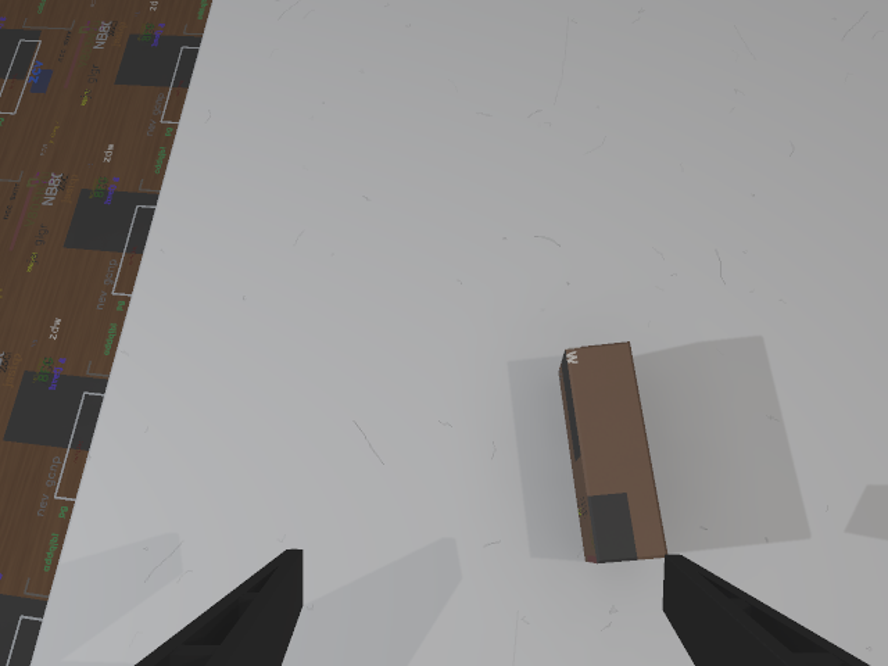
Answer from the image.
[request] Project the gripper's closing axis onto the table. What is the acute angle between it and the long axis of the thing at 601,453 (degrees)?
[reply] 84°.
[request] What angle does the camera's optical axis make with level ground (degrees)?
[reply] 72°.
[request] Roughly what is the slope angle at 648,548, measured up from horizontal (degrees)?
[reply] 1°.
